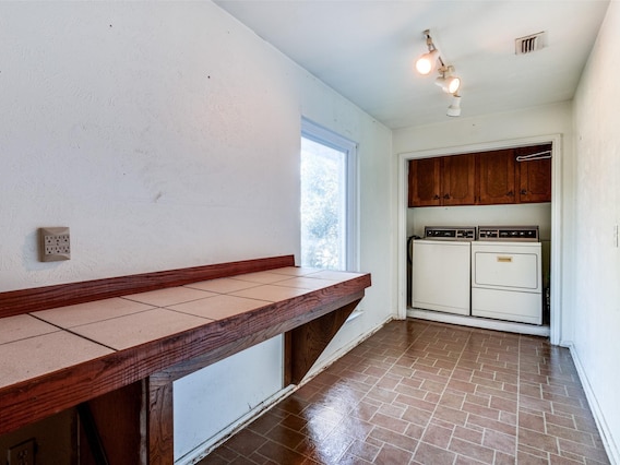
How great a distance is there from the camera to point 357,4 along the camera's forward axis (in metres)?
1.91

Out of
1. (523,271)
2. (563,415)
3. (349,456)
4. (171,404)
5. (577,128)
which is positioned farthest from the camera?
(523,271)

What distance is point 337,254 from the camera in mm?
3323

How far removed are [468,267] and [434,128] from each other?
1.76m

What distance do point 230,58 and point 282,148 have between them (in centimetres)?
65

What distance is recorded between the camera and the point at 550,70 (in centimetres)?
273

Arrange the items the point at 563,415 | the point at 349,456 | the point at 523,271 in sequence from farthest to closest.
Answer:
the point at 523,271
the point at 563,415
the point at 349,456

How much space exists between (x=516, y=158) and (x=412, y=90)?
1.92m

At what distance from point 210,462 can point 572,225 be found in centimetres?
369

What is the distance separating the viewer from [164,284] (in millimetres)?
1600

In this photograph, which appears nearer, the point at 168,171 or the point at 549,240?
the point at 168,171

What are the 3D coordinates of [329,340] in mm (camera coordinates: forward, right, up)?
(2214, 123, -695)

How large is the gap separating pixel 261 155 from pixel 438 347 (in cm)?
260

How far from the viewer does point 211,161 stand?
1887 millimetres

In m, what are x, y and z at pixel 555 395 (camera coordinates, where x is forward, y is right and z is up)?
(2.46, 1.75, -1.17)

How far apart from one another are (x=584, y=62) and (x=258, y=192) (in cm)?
266

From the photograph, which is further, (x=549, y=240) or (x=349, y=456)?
(x=549, y=240)

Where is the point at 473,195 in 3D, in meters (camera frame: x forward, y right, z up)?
(4.42, 2.10, 0.47)

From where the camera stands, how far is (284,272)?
2145 millimetres

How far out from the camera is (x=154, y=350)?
884 mm

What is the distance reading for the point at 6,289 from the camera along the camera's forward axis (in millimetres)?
1142

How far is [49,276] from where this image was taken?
4.08 ft

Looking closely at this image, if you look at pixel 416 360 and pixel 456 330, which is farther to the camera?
pixel 456 330
